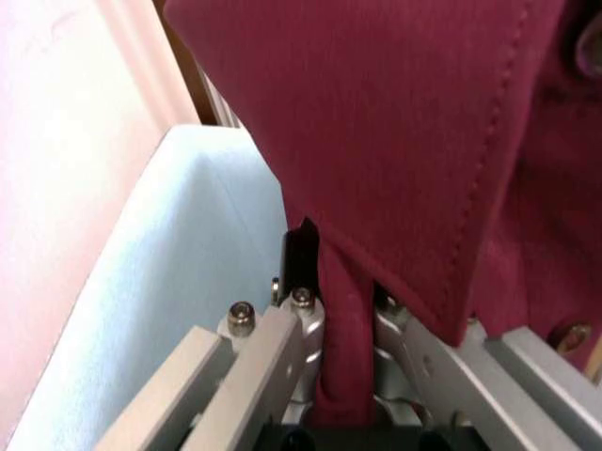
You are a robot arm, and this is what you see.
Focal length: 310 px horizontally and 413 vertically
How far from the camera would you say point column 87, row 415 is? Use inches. Looks like 13.4 in.
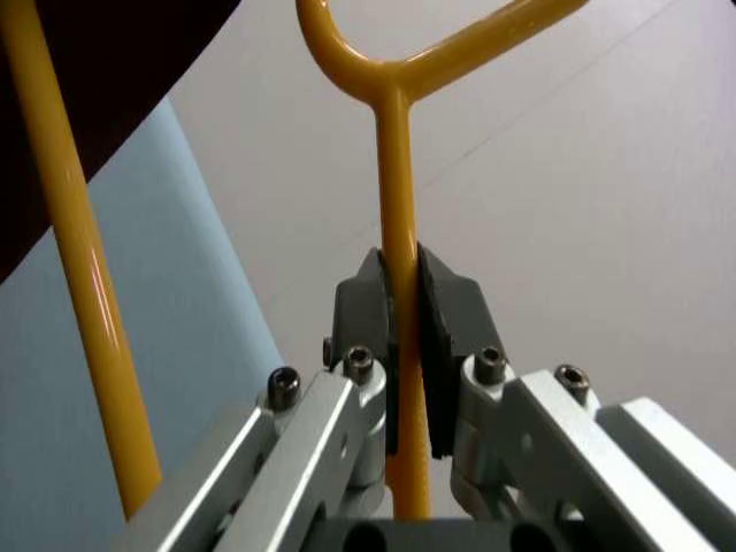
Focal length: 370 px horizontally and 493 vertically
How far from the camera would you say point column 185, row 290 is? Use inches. Looks like 21.9 in.
